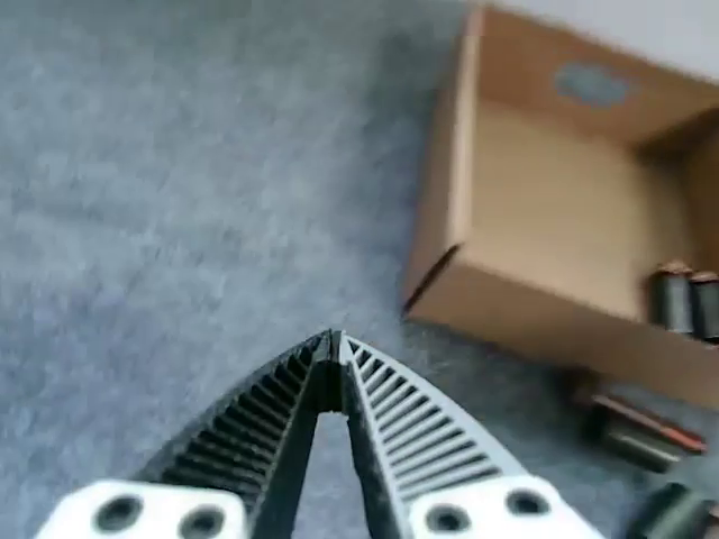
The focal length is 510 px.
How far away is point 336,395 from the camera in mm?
118

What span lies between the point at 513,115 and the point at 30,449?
301mm

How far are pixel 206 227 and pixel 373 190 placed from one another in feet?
0.293

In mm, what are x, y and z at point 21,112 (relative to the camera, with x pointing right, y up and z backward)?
(-164, 76, -246)

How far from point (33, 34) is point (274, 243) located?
181 mm

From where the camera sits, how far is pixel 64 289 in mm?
207

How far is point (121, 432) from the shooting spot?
0.186m

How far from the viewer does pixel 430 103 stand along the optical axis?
31.6 centimetres

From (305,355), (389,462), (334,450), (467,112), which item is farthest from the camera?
(467,112)

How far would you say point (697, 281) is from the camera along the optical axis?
270 mm

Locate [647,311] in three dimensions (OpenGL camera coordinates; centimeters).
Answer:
(15.2, -2.2, -26.9)

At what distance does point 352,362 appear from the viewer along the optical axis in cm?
11.2

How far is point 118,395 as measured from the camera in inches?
7.56

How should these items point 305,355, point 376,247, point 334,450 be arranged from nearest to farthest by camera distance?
1. point 305,355
2. point 334,450
3. point 376,247

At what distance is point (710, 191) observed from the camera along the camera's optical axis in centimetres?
31.2

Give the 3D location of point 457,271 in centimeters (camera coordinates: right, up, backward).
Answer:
(3.7, -0.1, -19.1)

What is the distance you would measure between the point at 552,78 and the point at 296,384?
292mm

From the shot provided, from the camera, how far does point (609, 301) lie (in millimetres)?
264

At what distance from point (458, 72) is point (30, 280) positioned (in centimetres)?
21.6

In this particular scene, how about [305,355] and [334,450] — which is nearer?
[305,355]

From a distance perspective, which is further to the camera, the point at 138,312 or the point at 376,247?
the point at 376,247

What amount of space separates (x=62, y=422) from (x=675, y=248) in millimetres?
318

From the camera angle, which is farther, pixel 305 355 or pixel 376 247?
pixel 376 247
